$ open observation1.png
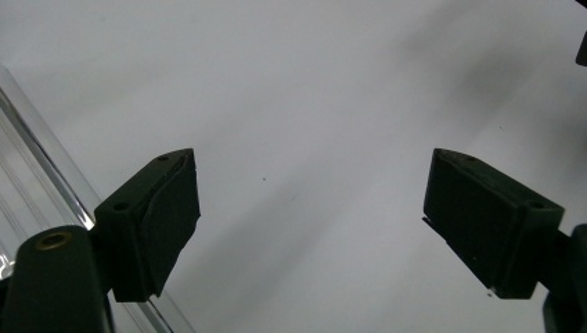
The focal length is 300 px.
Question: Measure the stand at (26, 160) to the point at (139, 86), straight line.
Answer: around 0.076 meters

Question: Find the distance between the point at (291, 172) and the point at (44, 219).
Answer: around 0.140 meters

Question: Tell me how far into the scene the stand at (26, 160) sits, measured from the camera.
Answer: around 0.167 meters

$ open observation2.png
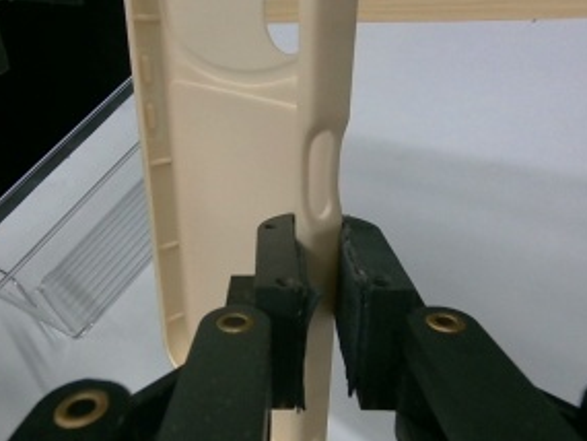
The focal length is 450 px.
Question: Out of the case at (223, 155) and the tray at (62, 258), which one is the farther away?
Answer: the tray

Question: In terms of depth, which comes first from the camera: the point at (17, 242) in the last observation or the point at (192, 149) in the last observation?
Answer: the point at (192, 149) in the last observation

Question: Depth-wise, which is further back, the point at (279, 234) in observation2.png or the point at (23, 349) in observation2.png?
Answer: the point at (23, 349) in observation2.png

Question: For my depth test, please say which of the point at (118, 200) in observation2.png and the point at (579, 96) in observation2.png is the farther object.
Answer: the point at (118, 200) in observation2.png

